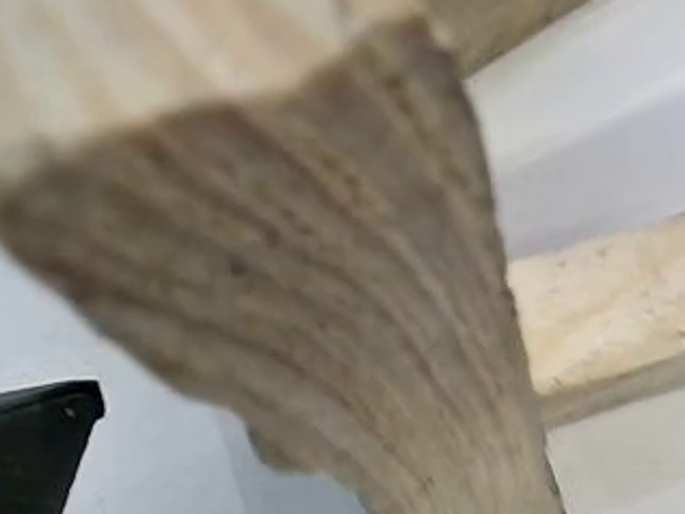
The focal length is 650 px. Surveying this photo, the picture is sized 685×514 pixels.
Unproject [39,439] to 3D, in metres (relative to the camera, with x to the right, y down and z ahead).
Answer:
(-0.039, 0.024, 0.088)

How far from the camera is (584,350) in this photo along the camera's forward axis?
0.145 metres

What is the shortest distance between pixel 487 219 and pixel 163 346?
0.030 meters

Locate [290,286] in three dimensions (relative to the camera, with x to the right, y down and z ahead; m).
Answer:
(-0.004, 0.002, 0.054)

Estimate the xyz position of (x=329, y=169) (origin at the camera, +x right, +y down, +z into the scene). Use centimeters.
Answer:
(-0.1, -0.6, 4.9)

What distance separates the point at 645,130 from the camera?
0.689 feet

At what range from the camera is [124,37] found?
0.164ft

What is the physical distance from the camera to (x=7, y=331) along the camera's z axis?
21.7 centimetres

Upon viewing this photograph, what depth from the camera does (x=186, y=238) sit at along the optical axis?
0.165 feet

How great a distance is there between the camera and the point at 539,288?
0.159m

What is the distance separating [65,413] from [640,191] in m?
0.168

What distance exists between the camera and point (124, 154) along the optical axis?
0.153 ft

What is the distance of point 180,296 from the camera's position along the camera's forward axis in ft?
0.174

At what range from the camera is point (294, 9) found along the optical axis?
4.9cm

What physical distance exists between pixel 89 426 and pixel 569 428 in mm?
106

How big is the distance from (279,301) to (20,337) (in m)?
0.187
